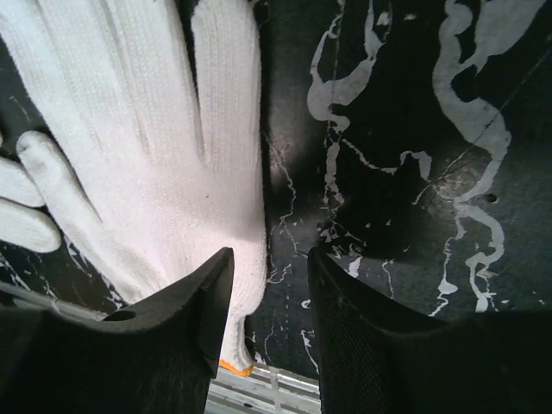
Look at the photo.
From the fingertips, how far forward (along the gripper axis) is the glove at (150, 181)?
3.1 centimetres
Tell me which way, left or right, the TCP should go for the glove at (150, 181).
Left
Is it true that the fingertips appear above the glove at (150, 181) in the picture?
No
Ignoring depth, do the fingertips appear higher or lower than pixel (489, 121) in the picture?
Lower
